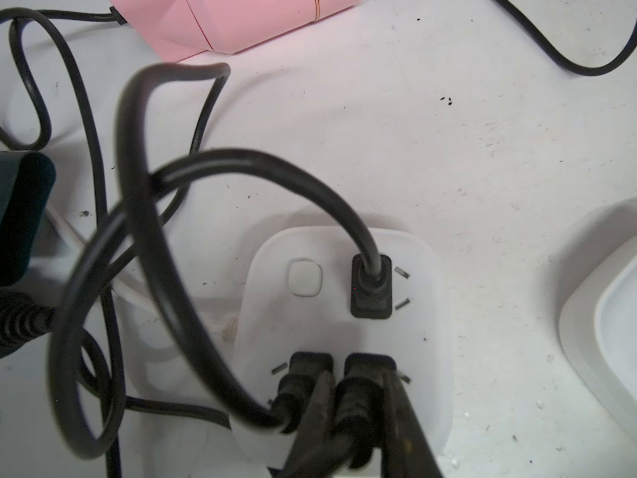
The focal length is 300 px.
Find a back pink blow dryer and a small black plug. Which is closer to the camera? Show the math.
Back pink blow dryer: at (196, 6), depth: about 18.1 cm
Small black plug: at (372, 304), depth: about 12.9 cm
Compare the depths: 12.9 < 18.1
Closer: small black plug
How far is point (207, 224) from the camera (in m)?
0.182
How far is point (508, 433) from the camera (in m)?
0.141
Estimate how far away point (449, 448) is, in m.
0.141
